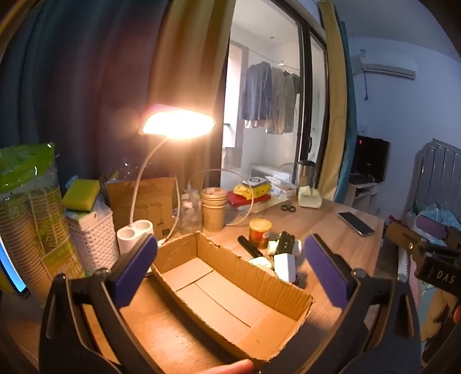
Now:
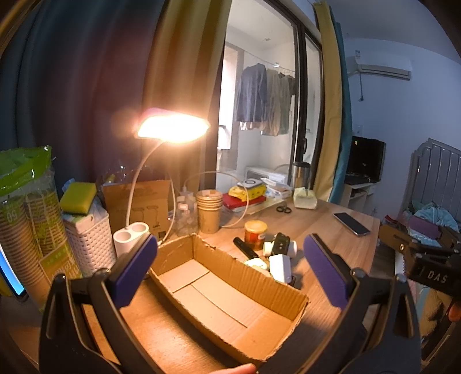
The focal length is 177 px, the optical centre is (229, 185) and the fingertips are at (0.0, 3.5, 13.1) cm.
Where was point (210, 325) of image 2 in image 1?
[214, 324]
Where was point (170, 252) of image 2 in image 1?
[174, 250]
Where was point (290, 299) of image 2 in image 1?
[294, 298]
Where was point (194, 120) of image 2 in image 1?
[199, 116]
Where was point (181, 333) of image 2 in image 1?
[184, 332]
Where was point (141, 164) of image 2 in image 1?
[145, 161]
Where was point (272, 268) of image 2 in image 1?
[277, 267]
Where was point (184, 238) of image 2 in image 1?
[188, 236]
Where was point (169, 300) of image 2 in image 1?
[172, 299]
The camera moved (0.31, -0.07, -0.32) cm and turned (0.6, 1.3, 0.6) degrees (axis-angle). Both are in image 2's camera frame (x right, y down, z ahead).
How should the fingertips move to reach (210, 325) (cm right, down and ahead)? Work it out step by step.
Same point in image 1: (214, 324)
Lens distortion: too large to triangulate
Depth by eye: about 21.0 cm
Right of the camera: about -2.8 cm
Down from the camera: about 21.7 cm
From the fingertips = (right, down, depth) - fingertips = (-2.8, 21.7, 21.0) - (0.0, 3.5, 13.1) = (-2.8, 18.2, 7.9) cm
Would closing now pinch that exact spot? no
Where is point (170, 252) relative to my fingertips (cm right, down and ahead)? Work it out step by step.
Same point in image 1: (174, 250)
Lens distortion: small
With the camera's turn undone = (174, 250) rotated by (-0.6, -1.3, -0.6) degrees = (170, 253)
Parallax in y = 253 - 252 = 1 px, too small to triangulate
Depth by eye: about 31.9 cm
Right of the camera: about -11.6 cm
Down from the camera: about 13.3 cm
From the fingertips = (right, down, depth) - fingertips = (-11.6, 13.3, 31.9) - (0.0, 3.5, 13.1) = (-11.6, 9.8, 18.8) cm
Would closing now pinch that exact spot? no
